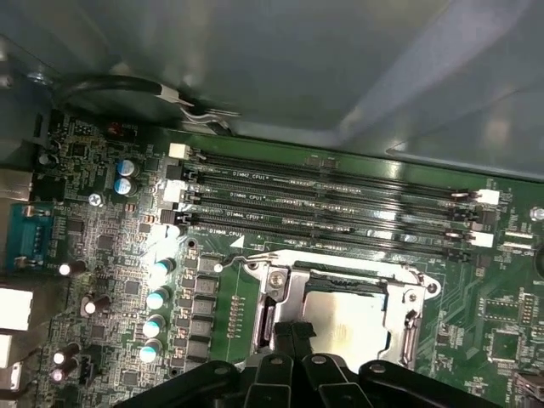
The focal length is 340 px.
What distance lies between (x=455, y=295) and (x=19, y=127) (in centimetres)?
20.9

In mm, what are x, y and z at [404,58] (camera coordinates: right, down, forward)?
(31, -35, 78)

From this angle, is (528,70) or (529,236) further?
(529,236)

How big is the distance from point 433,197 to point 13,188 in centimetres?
19.6

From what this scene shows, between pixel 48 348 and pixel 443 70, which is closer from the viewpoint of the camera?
pixel 443 70

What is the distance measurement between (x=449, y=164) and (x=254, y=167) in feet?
0.32

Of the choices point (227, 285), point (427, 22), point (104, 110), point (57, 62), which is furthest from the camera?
point (227, 285)

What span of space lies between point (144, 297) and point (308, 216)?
3.64 inches

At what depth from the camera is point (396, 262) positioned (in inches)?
6.83

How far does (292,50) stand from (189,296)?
0.423ft

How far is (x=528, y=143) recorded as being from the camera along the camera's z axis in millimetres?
120

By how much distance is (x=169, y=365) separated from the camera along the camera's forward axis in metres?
0.17

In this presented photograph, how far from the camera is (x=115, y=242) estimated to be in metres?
0.17

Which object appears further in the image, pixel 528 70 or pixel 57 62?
pixel 57 62

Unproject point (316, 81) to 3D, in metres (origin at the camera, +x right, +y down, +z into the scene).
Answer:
(0.014, -0.038, 0.100)

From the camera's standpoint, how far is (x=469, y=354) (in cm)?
17.7

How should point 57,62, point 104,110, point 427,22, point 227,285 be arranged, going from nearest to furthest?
1. point 427,22
2. point 57,62
3. point 104,110
4. point 227,285

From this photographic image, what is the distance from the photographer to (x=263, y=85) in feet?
0.36

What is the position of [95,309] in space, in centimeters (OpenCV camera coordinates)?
(-8.2, 4.8, 15.8)

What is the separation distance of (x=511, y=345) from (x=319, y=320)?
0.11 m

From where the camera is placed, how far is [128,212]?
0.17 metres

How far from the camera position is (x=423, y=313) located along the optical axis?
0.578 ft

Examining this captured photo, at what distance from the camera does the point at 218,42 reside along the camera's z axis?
0.09 meters
